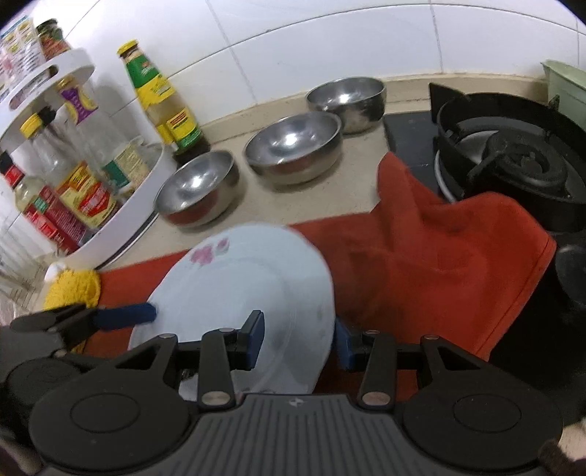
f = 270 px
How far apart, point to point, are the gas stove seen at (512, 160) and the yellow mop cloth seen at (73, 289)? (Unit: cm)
Close to 59.7 centimeters.
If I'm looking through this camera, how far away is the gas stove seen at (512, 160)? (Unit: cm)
Its depth is about 19.1 centimeters.
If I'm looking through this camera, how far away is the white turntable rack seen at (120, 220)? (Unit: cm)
Estimated at 33.2 centimeters.
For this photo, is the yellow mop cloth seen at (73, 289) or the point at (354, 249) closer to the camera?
The point at (354, 249) is closer.
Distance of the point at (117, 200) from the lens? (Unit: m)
Somewhere near 0.342 meters.
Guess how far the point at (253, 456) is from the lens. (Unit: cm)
That's 3.9 centimeters.
